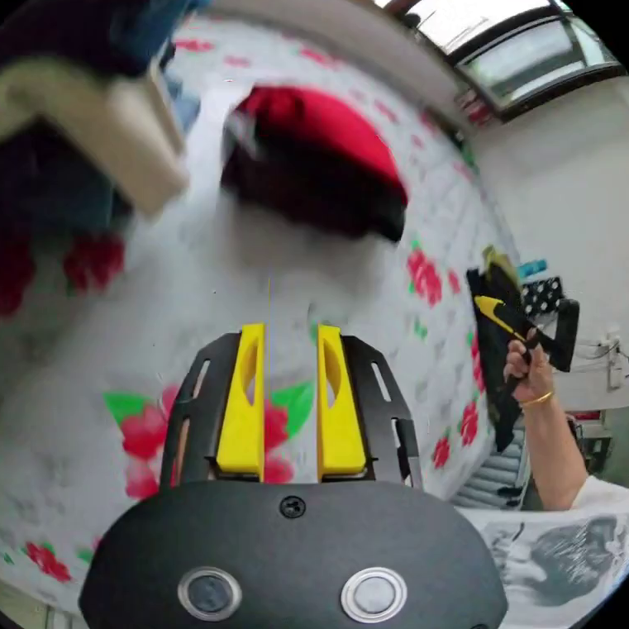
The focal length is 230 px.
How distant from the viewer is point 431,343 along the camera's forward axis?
53.6cm

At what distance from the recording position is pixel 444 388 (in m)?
0.538

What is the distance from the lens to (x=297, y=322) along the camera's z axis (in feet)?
1.174

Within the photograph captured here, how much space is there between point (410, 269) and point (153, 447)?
0.622 metres

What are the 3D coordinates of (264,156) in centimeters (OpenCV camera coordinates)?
(-6.5, -22.1, 27.9)

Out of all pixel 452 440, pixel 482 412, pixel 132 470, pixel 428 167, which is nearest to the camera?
pixel 132 470

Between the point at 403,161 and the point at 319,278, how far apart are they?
695 mm

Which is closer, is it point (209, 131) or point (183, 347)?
point (183, 347)

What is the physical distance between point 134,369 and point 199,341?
93 mm

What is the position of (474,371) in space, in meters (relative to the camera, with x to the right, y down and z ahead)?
(0.540, 0.182, 0.661)

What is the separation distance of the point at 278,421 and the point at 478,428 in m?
0.756

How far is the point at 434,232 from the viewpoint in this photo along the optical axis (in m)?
0.692

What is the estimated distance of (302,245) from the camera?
0.397 metres

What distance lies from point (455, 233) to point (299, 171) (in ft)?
2.558

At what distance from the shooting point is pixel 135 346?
0.768ft

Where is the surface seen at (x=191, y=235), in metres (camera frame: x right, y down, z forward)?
(-0.179, -0.118, 0.302)

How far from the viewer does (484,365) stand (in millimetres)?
699

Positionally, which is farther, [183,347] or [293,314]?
[293,314]

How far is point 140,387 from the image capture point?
226mm

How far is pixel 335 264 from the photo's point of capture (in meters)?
0.425

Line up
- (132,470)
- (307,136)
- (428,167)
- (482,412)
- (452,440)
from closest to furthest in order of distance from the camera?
1. (132,470)
2. (307,136)
3. (452,440)
4. (482,412)
5. (428,167)

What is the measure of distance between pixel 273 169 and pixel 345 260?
0.216 metres
